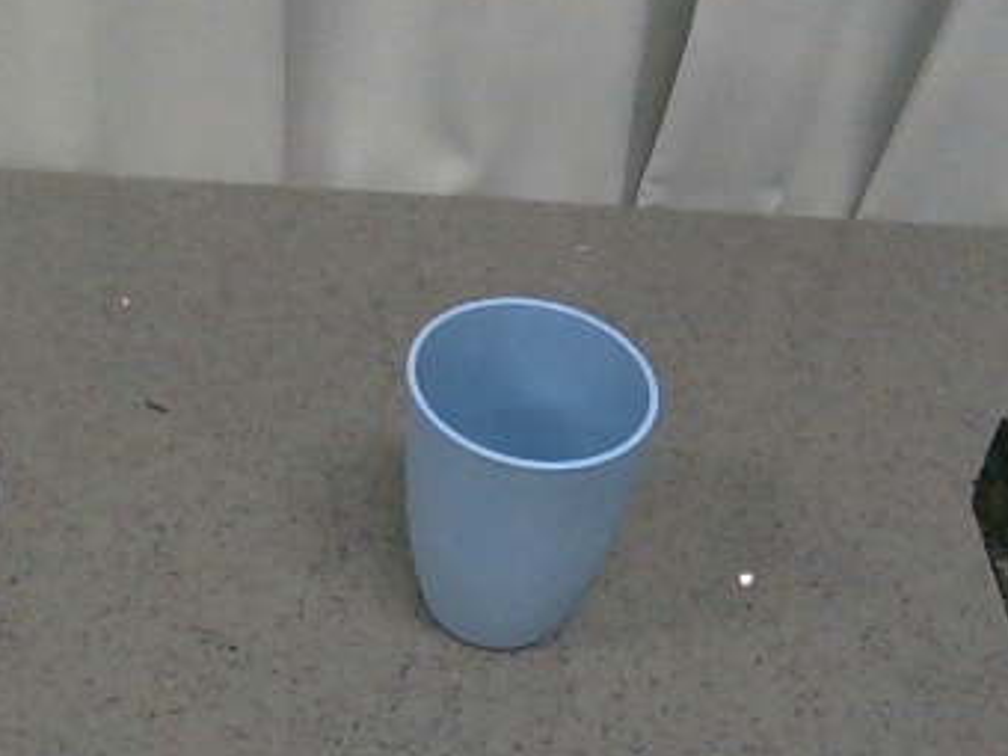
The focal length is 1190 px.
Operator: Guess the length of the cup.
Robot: about 115 millimeters
